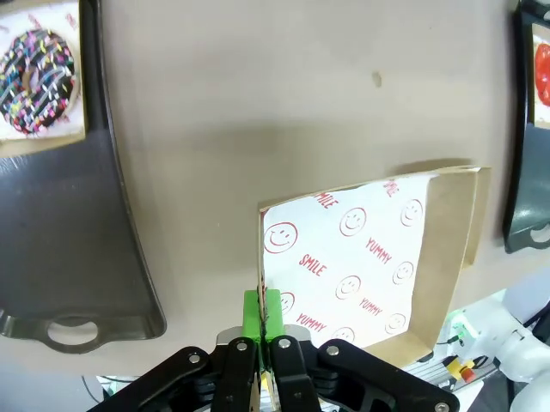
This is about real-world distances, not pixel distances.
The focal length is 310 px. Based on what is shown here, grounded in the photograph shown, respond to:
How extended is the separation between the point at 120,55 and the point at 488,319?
85.1cm

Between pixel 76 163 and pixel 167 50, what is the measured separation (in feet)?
0.455

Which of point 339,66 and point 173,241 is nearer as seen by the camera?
point 339,66

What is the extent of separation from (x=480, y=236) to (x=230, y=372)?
454 millimetres

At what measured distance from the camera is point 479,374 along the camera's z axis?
2.481ft

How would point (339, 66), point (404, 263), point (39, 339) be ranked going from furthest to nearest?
point (39, 339)
point (339, 66)
point (404, 263)

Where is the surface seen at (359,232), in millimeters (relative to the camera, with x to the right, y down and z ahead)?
(49, 11, 165)

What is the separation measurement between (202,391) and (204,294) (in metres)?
0.268

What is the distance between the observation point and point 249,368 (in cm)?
8.8

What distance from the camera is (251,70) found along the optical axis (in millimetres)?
268

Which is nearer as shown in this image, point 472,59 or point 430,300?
point 430,300

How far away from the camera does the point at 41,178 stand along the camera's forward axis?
259 mm

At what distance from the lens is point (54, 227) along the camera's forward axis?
0.922 feet

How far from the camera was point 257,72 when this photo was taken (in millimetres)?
269

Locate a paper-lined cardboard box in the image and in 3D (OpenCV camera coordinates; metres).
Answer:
[361, 266], at (0.053, 0.032, 0.174)

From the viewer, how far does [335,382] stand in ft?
0.291

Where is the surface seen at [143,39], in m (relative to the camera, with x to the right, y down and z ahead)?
(-0.115, -0.157, 0.238)

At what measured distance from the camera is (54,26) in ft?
0.618
